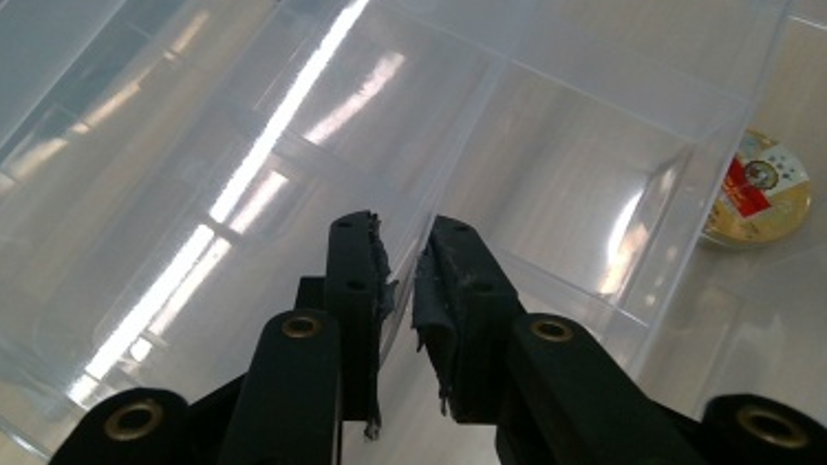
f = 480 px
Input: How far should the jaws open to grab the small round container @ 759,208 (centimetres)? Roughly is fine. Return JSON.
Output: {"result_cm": 5}
